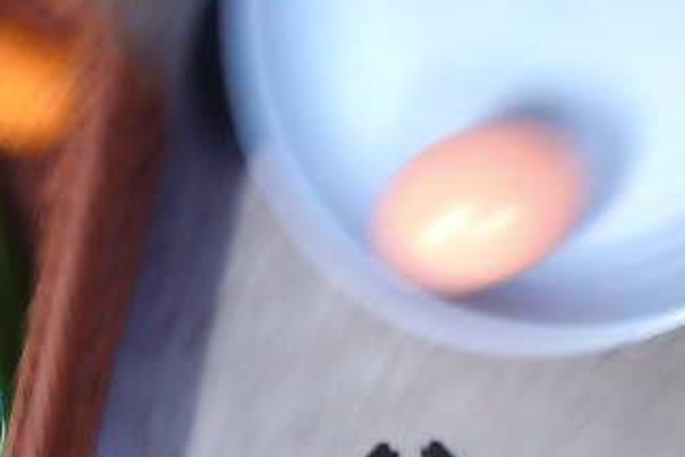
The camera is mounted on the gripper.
> Would a 20 millimetres slot accommodate the egg widthwise?
no
> I need the length of the egg. Give it in millimetres.
60 millimetres
